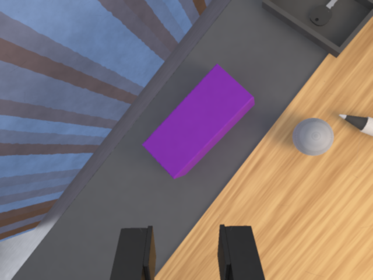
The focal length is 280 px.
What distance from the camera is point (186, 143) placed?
0.32 meters

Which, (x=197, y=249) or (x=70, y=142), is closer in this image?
(x=197, y=249)

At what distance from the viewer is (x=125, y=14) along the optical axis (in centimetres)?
72.1

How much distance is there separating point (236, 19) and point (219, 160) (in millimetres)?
185

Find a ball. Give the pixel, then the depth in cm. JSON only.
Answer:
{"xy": [313, 137], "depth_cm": 29.8}

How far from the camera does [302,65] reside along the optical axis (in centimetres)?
34.4

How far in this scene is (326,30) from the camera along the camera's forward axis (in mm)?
334

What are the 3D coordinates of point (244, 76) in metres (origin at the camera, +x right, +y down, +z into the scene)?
(0.075, -0.082, 0.362)

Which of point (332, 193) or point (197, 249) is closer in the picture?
point (332, 193)

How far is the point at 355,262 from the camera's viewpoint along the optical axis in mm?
322

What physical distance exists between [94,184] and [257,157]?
0.772 feet

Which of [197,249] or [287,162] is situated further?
[197,249]

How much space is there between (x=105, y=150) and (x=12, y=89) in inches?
20.89

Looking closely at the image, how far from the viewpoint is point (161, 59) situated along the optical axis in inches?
40.72

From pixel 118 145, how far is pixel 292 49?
0.870ft

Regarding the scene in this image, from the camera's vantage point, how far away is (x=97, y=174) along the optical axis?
41.1cm

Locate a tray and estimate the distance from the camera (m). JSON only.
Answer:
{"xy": [333, 30], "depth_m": 0.332}

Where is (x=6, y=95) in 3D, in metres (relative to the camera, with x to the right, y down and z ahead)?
(-0.390, -0.095, 0.607)

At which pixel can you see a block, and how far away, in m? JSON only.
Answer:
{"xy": [199, 122], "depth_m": 0.318}

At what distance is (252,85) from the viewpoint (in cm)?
35.9
